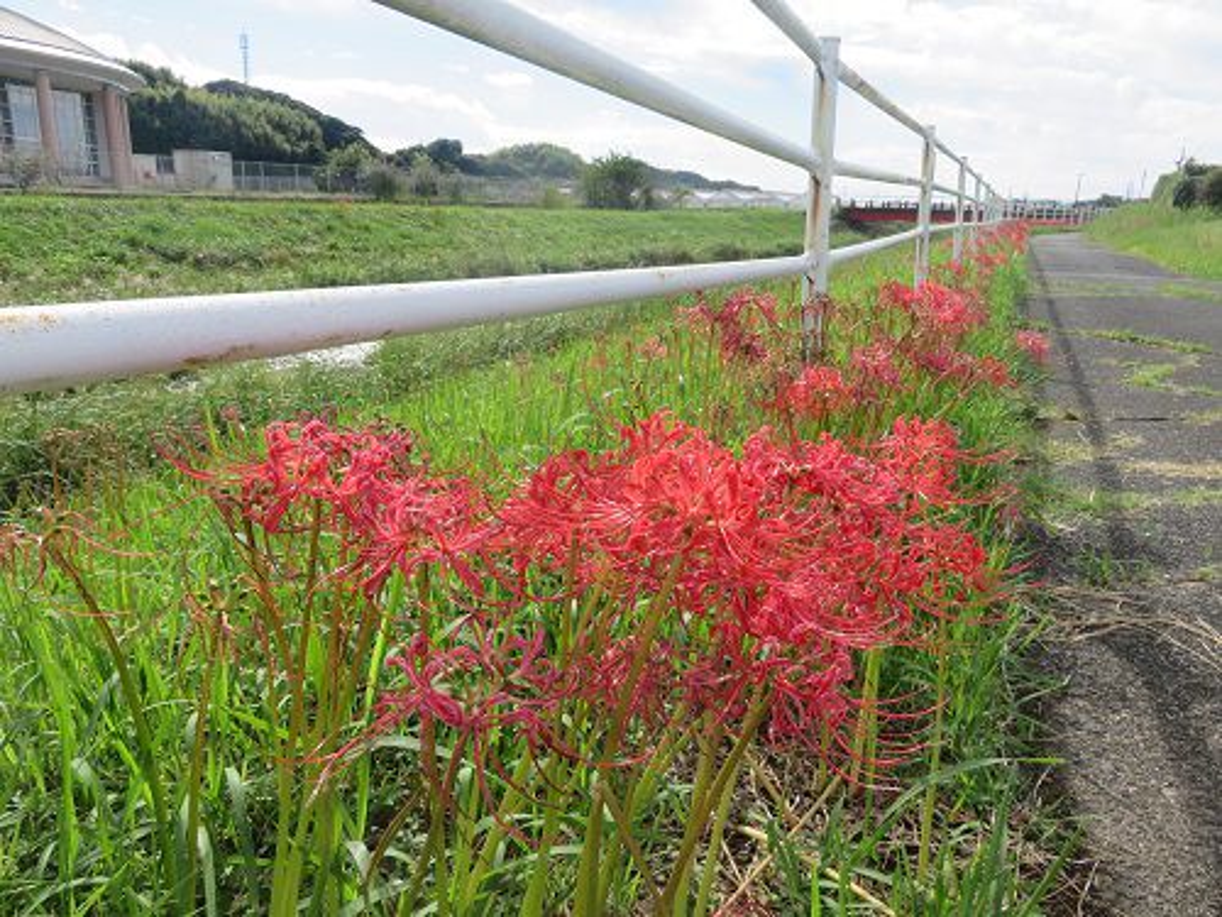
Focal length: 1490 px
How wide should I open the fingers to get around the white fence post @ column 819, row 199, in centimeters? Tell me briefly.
Measured across, the white fence post @ column 819, row 199 comes to 5.8 centimeters.
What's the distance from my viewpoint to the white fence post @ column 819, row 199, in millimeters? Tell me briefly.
The camera sees the white fence post @ column 819, row 199 at a depth of 3964 millimeters.
